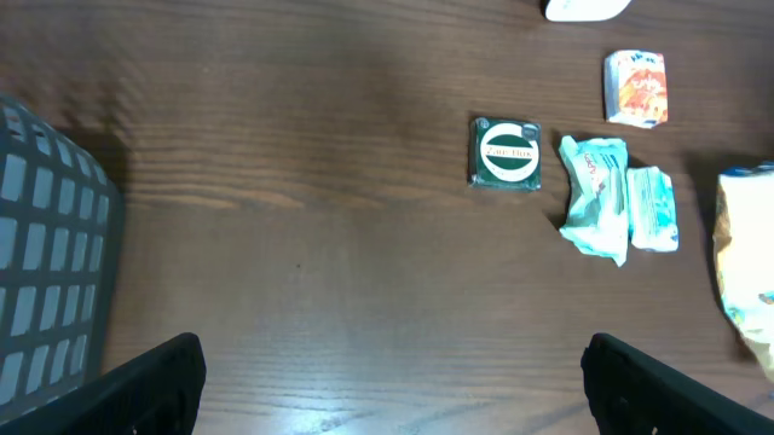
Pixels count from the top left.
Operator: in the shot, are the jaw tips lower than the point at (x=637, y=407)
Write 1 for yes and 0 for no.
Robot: 0
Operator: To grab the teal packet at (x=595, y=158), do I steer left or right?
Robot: right
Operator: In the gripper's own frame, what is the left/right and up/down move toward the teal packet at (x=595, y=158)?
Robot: 19.4 cm right, then 3.9 cm down
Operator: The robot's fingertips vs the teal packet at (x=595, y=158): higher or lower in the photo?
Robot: lower
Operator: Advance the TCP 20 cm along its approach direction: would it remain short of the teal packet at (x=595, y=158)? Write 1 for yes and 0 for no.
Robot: 1
